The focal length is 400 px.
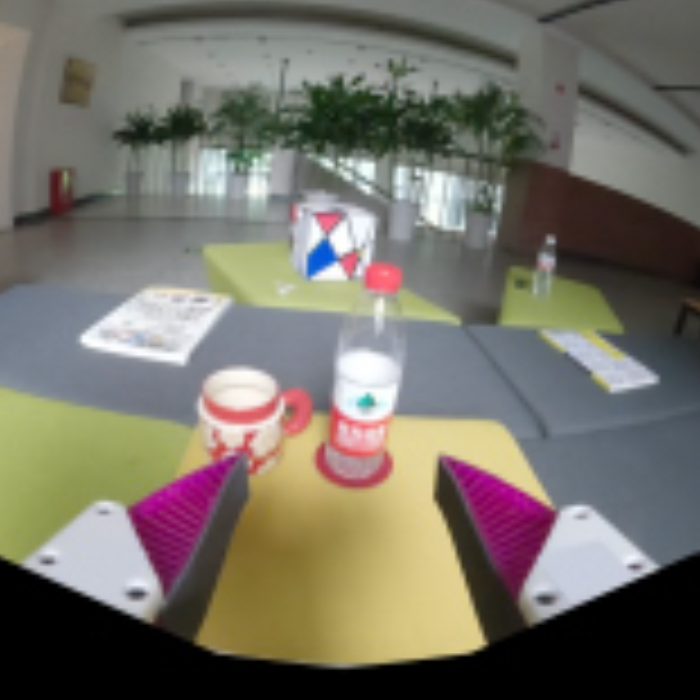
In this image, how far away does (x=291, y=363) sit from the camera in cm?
72.6

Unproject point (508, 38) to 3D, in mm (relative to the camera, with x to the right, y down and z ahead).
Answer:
(2181, -4100, 3716)

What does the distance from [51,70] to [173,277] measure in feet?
12.741

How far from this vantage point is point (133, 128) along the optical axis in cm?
499.7

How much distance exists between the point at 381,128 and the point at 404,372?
3.581 metres

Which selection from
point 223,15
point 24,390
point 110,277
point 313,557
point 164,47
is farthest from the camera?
point 164,47

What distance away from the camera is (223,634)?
23.7 centimetres

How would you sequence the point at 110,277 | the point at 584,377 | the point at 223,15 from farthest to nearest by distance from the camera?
the point at 223,15 → the point at 110,277 → the point at 584,377

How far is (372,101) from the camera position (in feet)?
10.949

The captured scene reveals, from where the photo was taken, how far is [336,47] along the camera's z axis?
5.425 meters

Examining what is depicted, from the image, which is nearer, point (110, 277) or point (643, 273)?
point (110, 277)

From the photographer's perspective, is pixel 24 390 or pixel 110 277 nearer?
pixel 24 390

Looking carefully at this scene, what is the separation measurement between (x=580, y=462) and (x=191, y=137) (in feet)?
21.227

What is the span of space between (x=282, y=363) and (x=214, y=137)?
6069 mm

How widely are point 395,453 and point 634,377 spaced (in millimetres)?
743

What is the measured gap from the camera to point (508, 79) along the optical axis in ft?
16.932

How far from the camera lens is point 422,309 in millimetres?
1077

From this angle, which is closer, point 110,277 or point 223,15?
point 110,277

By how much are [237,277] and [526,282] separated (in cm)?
119.3

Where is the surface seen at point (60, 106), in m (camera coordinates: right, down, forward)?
(-3.785, -3.036, 3.274)

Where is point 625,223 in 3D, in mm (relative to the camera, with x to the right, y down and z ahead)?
(4215, -1793, 4683)

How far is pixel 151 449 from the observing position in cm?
46.1

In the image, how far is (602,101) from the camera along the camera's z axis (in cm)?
478.3
